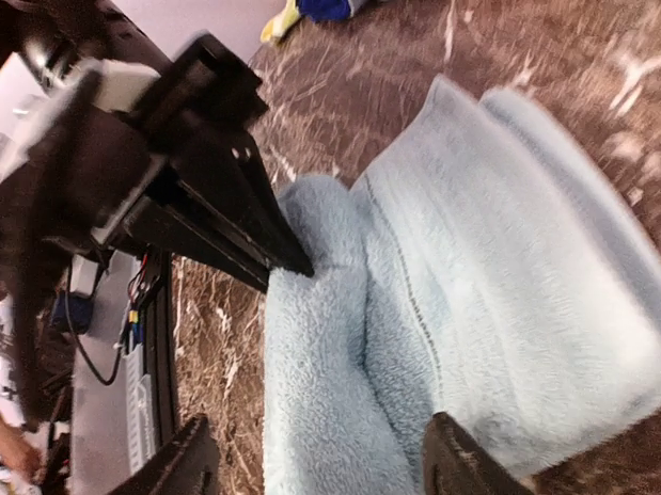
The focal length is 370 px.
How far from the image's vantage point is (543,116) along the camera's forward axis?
0.131 metres

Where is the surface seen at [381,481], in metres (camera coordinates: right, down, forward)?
(0.017, 0.076, 0.101)

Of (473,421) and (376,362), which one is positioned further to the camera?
(376,362)

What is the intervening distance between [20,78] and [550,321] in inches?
28.19

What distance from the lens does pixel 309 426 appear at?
0.111 m

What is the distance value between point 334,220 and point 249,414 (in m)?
0.130

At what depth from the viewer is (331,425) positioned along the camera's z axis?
112mm

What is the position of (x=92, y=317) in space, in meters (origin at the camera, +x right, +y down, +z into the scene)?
(-0.499, 0.147, 0.648)

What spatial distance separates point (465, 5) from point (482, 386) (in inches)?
9.16

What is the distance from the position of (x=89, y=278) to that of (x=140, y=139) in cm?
77.9

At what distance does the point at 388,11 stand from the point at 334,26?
0.260 ft

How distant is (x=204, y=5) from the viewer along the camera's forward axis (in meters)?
0.449

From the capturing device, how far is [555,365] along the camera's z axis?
0.093 m

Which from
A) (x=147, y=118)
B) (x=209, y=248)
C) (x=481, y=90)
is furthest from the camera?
(x=481, y=90)

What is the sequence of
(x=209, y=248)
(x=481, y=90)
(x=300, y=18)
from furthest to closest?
(x=300, y=18) > (x=481, y=90) > (x=209, y=248)

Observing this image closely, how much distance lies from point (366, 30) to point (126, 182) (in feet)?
0.822

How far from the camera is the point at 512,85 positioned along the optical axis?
15.7 centimetres

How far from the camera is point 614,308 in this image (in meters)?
0.083

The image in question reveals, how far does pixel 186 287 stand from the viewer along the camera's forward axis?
334 millimetres

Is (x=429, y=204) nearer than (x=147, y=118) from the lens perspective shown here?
No

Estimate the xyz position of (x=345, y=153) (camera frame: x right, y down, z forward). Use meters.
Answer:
(0.010, -0.061, 0.232)

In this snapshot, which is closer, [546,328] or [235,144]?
[546,328]

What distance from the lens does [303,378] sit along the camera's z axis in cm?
12.3
